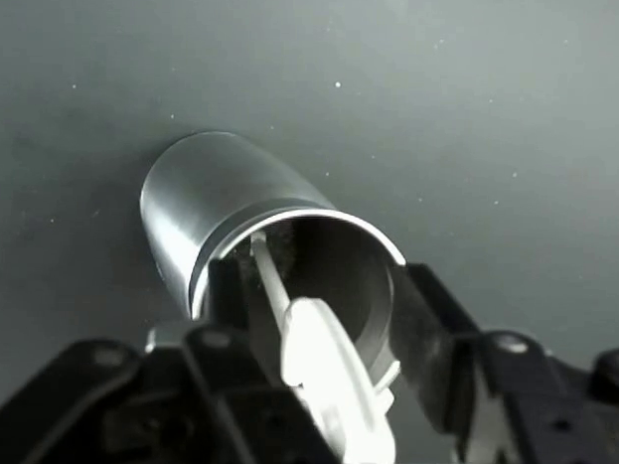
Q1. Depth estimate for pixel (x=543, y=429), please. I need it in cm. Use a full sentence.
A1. Seen from the camera, pixel (x=543, y=429) lies at a depth of 10.2 cm.

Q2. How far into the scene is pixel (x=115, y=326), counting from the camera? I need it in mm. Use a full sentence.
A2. Pixel (x=115, y=326) sits 488 mm from the camera.

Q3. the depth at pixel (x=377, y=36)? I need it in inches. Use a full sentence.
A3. From the viewpoint of this photo, pixel (x=377, y=36) is 19.3 in away.

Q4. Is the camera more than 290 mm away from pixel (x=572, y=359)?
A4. yep

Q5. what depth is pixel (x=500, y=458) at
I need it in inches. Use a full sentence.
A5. Pixel (x=500, y=458) is at a depth of 4.3 in.

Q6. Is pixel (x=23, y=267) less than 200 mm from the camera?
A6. nope

